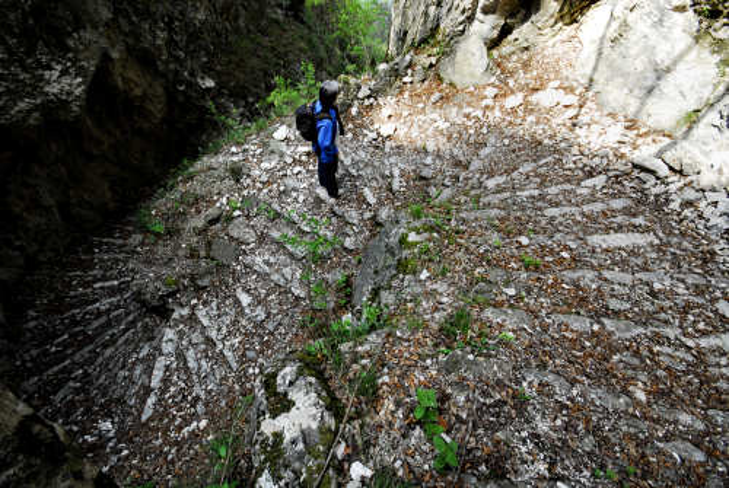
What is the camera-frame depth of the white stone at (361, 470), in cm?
227.3
